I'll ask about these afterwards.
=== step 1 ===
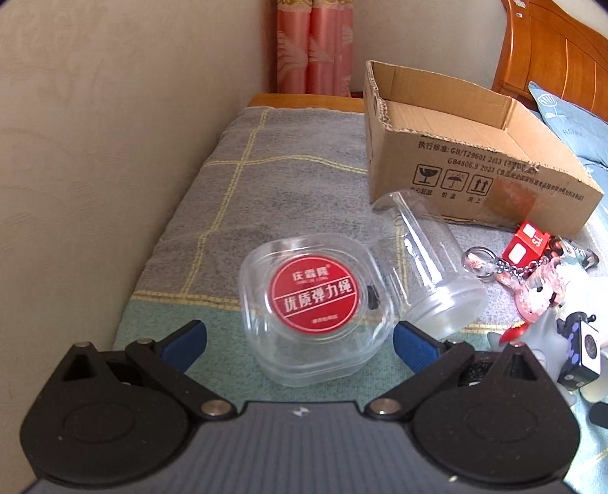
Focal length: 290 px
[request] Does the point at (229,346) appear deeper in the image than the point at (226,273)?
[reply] no
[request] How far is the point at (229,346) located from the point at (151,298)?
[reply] ~0.069 m
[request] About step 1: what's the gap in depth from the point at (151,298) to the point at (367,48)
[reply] ~0.847 m
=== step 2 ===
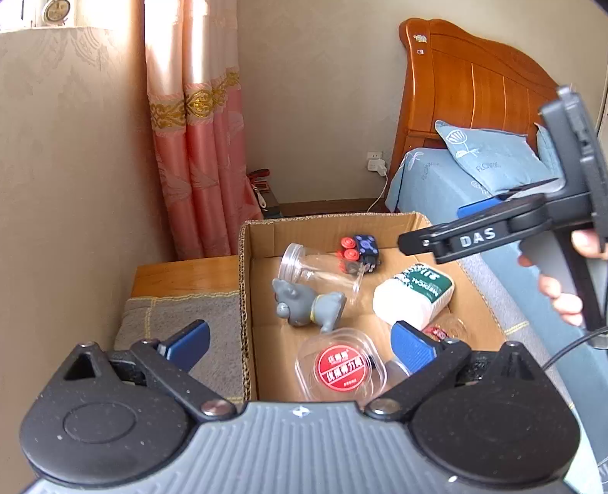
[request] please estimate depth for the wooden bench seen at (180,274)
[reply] ~0.374 m
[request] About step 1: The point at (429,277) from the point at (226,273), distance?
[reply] ~0.128 m
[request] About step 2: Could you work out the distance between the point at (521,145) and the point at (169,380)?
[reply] ~1.659 m
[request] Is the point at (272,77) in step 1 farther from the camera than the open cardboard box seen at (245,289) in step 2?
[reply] yes
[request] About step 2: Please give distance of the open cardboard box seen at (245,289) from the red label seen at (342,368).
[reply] ~0.120 m
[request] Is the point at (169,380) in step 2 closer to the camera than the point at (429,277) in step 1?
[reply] yes
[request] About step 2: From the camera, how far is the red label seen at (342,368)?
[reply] ~0.228 m
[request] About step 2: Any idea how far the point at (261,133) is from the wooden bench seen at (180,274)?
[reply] ~0.955 m
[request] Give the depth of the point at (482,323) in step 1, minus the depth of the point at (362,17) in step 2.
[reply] -0.731 m
